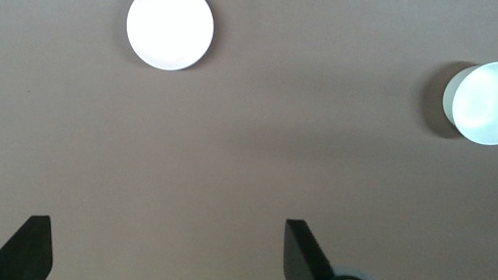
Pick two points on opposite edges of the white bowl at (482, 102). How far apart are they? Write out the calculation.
Physical span ~ 11.1 cm
Opposite edges: (480, 65), (480, 143)
Span in the image = 143 - 65 = 78 px
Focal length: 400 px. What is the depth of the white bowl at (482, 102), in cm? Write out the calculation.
Depth = focal length * physical span / span in the image = 400 * 11.1 / 78 = 56.9 cm
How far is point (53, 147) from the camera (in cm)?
62.9
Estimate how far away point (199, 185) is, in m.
0.629
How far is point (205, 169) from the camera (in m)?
0.625
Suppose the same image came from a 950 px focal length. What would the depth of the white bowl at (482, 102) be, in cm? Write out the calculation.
Depth = focal length * physical span / span in the image = 950 * 11.1 / 78 = 135.2 cm
